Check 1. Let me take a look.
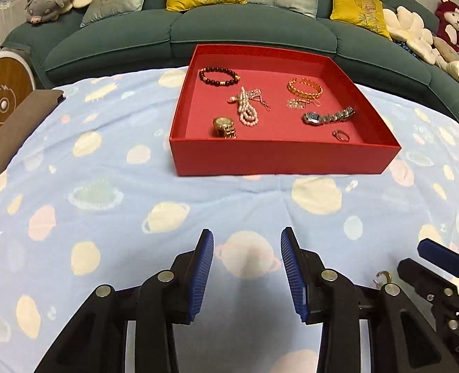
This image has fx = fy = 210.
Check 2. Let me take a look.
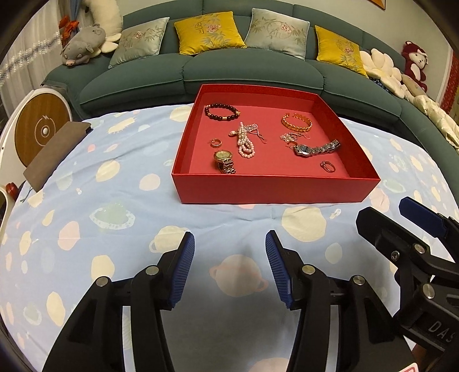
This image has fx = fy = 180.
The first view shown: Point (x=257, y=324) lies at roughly 13.4 centimetres from the camera.
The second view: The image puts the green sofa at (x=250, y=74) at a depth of 68.0 centimetres.
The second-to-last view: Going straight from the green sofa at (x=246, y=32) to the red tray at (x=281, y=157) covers 74.5 centimetres.
